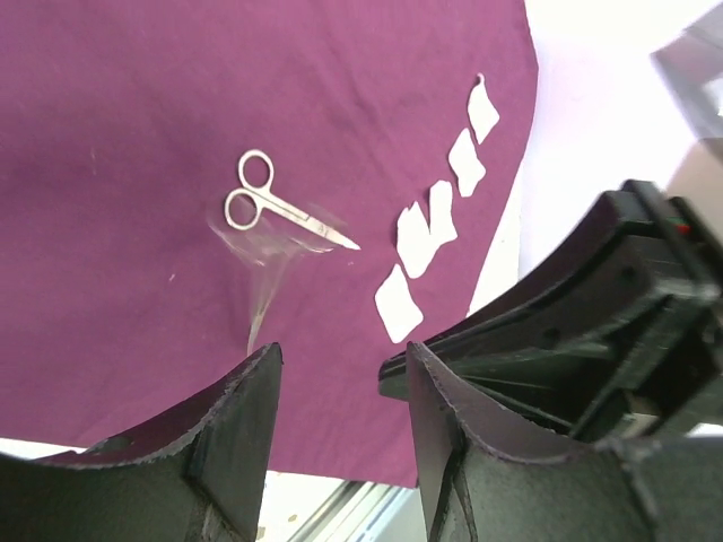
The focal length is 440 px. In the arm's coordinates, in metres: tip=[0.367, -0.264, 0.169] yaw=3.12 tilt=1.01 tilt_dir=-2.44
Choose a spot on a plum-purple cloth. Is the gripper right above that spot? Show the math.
Plum-purple cloth: pixel (133, 102)
Where the gripper would land: (138, 273)
Gap right in the picture ≈ 0.007 m
Gap up in the picture ≈ 0.090 m
Picture right, in the arm's axes = (cos(yaw), sin(yaw)) = (cos(3.12), sin(3.12)) = (-1.000, 0.022)
Picture up, in the arm's axes = (-sin(yaw), cos(yaw)) = (-0.022, -1.000)
Move = gap right * picture right + gap up * picture up = 0.007 * (-1.000, 0.022) + 0.090 * (-0.022, -1.000) = (-0.009, -0.090) m
Goal = tip + move = (0.367, -0.264) + (-0.009, -0.090) = (0.358, -0.354) m
Length of the move = sqrt((-0.009)^2 + (-0.090)^2) = 0.090 m
Lined up (within 0.02 m)? 0.090 >= 0.02, so no
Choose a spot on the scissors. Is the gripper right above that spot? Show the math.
Scissors: pixel (260, 194)
Where the gripper would land: (138, 273)
Gap right in the picture ≈ 0.085 m
Gap up in the picture ≈ 0.039 m
Picture right, in the arm's axes = (cos(yaw), sin(yaw)) = (cos(3.12), sin(3.12)) = (-1.000, 0.022)
Picture up, in the arm's axes = (-sin(yaw), cos(yaw)) = (-0.022, -1.000)
Move = gap right * picture right + gap up * picture up = 0.085 * (-1.000, 0.022) + 0.039 * (-0.022, -1.000) = (-0.086, -0.037) m
Goal = tip + move = (0.367, -0.264) + (-0.086, -0.037) = (0.281, -0.301) m
Length of the move = sqrt((-0.086)^2 + (-0.037)^2) = 0.094 m
Lined up (within 0.02 m)? 0.094 >= 0.02, so no
